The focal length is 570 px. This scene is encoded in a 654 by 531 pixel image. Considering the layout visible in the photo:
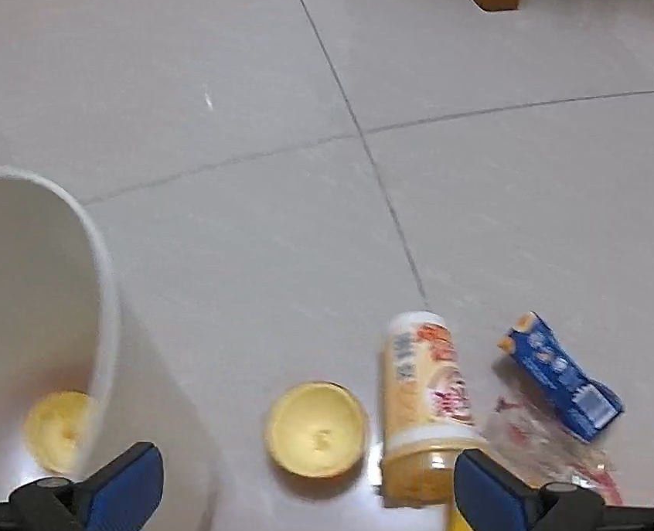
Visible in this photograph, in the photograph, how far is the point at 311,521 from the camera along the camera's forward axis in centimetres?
42.0

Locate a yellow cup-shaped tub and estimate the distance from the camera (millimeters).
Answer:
(427, 404), 401 millimeters

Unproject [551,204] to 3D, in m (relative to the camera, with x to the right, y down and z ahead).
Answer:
(0.233, -0.067, 0.568)

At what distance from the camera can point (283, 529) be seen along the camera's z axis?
418mm

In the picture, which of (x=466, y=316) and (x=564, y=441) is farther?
(x=466, y=316)

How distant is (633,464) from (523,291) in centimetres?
18.9

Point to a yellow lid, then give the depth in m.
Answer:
(317, 429), 0.435 m

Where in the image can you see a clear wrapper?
[543,451]

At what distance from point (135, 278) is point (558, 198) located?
44.2 cm

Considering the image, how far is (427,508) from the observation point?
418 millimetres

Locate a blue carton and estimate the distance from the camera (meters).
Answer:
(559, 373), 0.425 meters

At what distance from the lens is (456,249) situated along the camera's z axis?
54.5 cm

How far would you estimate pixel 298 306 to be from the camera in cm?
52.4

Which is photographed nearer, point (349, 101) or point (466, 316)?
point (466, 316)

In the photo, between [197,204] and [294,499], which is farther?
[197,204]

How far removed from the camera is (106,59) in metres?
0.772

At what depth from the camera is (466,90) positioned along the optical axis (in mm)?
669

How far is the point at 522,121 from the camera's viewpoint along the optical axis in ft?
2.085

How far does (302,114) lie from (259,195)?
128 millimetres

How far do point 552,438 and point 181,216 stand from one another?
420mm

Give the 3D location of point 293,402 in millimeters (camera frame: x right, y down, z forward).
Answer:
(-26, 106, 441)
